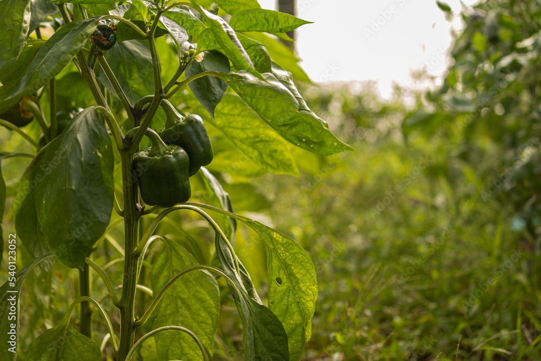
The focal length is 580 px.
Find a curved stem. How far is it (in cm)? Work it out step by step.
Position in the image: (156, 85)
Edges: (136, 148), (159, 11)
Apparent size = √((159 − 136)² + (148 − 11)²) = 139 px
Real size ≈ 16.0 cm
Depth = focal length × real size / apparent size = 580 × 16.0 / 139 = 66.8 cm
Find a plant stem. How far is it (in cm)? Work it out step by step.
Position in the image: (85, 303)
Edges: (84, 263), (87, 336)
Apparent size = √((87 − 84)² + (336 − 263)²) = 73 px
Real size ≈ 10.9 cm
Depth = focal length × real size / apparent size = 580 × 10.9 / 73 = 86.6 cm
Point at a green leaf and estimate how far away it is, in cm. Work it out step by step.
Position in the image: (75, 188)
Edges: (65, 263), (86, 109)
Apparent size = √((86 − 65)² + (263 − 109)²) = 155 px
Real size ≈ 16.5 cm
Depth = focal length × real size / apparent size = 580 × 16.5 / 155 = 61.7 cm
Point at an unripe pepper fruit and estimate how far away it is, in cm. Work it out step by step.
Position in the image: (162, 172)
Edges: (147, 129), (173, 205)
Apparent size = √((173 − 147)² + (205 − 129)²) = 80 px
Real size ≈ 9.4 cm
Depth = focal length × real size / apparent size = 580 × 9.4 / 80 = 68.2 cm
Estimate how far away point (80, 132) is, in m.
0.63
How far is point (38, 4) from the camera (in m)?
0.66
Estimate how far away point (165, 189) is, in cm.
67.0
